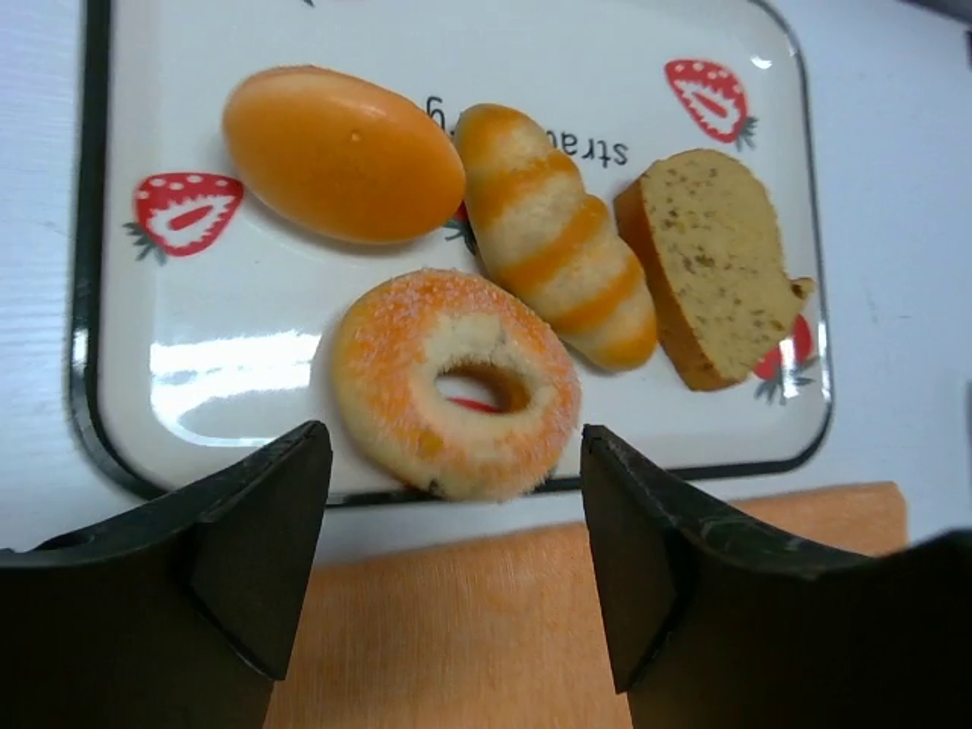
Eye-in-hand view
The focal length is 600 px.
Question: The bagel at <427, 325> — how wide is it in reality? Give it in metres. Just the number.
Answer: 0.093

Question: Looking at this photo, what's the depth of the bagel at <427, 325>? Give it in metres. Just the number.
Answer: 0.207

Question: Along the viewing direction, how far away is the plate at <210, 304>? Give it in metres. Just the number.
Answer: 0.212

